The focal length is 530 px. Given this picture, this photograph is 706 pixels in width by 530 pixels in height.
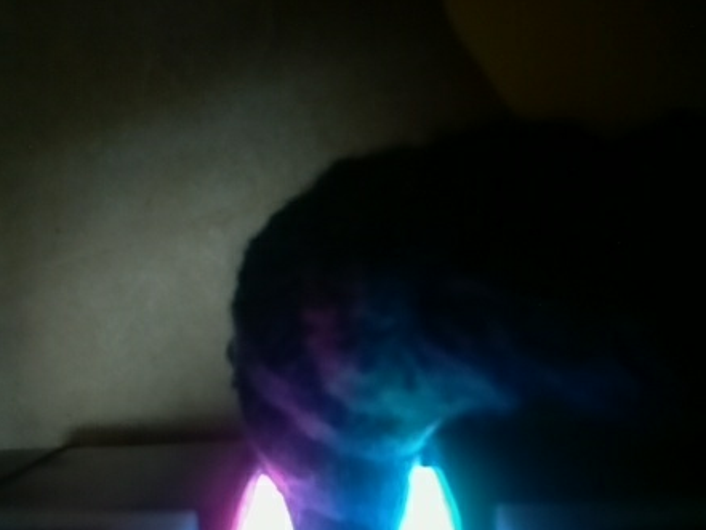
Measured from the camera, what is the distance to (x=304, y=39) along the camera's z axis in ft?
0.202

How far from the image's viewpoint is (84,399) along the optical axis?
0.066m

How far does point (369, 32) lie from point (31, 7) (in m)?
0.040

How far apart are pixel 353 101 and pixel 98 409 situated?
5.1 cm

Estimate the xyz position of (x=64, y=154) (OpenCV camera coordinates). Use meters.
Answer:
(-0.036, -0.014, 0.064)

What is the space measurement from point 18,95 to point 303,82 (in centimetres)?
3.6

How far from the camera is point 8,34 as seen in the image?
0.197 feet

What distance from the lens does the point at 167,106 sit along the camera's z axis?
0.063 meters

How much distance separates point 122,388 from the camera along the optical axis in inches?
2.60

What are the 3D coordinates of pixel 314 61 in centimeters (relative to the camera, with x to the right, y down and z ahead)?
(-0.4, -2.4, 6.2)

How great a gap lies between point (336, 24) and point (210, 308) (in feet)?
0.122

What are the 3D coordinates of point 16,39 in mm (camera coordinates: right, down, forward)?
(-41, -28, 60)

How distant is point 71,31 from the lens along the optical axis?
60mm

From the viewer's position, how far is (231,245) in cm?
6.7

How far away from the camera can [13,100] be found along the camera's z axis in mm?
63

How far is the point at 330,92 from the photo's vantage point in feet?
0.209
